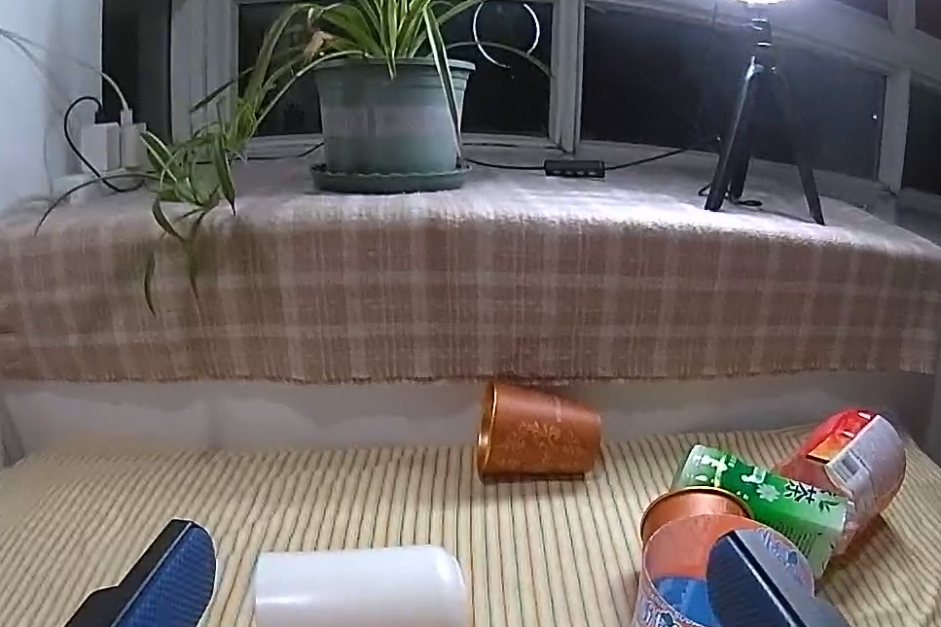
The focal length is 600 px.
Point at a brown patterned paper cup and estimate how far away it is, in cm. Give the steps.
Location: (530, 433)
Endpoints: (539, 391), (539, 476)
Size in the image = 476 - 391 = 85 px
True size ≈ 6.3 cm
Depth = focal length · true size / size in the image = 600 · 6.3 / 85 = 44.5 cm
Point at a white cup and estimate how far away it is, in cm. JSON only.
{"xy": [346, 617], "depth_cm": 24.1}
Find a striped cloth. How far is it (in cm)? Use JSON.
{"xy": [514, 274], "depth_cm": 43.1}
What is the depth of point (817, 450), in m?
0.342
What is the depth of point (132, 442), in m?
0.467
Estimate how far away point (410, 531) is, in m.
0.389
